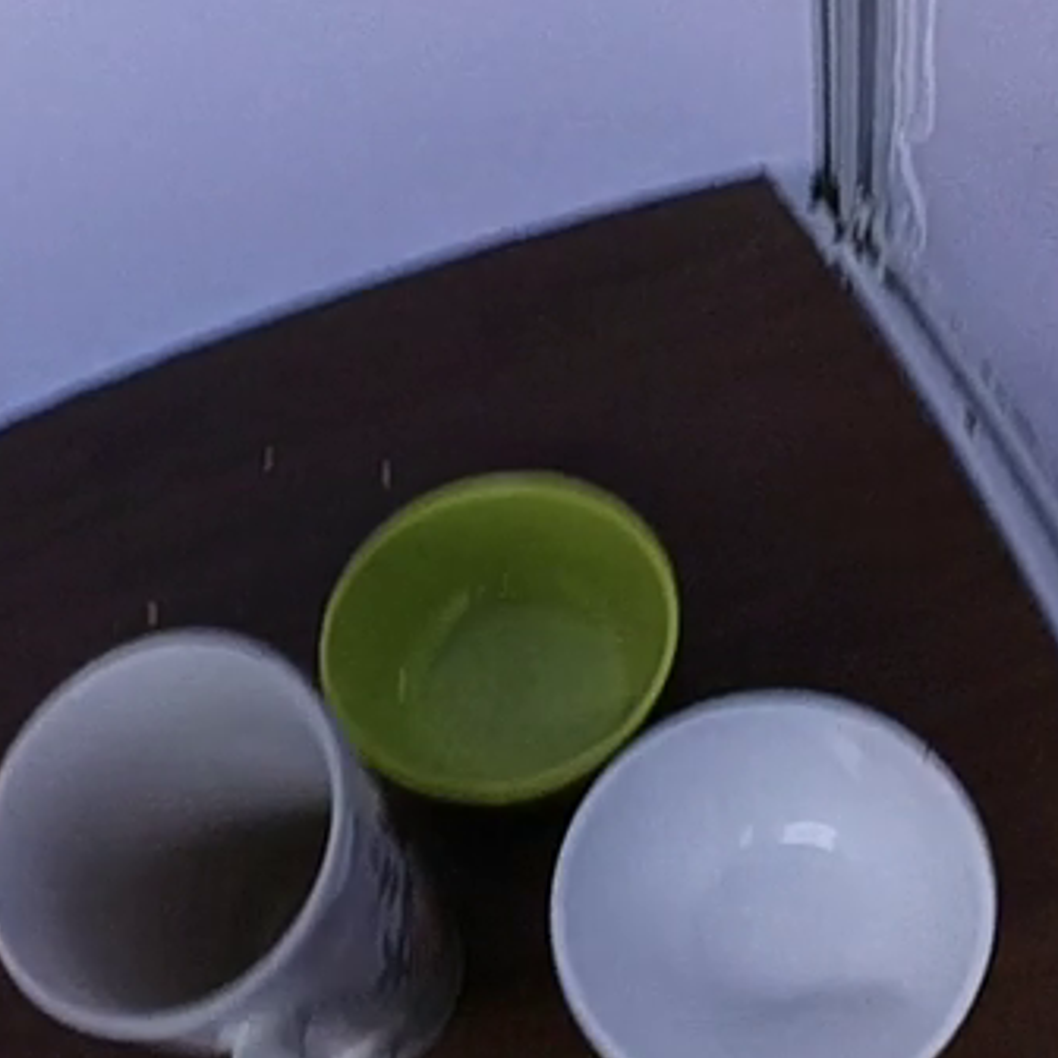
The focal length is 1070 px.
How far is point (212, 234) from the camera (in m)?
0.467
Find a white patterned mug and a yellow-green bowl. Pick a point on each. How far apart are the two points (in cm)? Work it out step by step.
White patterned mug: at (199, 889), depth ~ 29.0 cm
Yellow-green bowl: at (502, 628), depth ~ 38.4 cm
Difference in the image plane ~ 11.6 cm
Depth difference = 38.4 - 29.0 = 9.4 cm
Straight-line distance = sqrt(difference in the image plane**2 + depth difference**2) = sqrt(11.6**2 + 9.4**2) = 14.9 cm
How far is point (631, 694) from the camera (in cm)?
35.3
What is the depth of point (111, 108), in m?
0.401
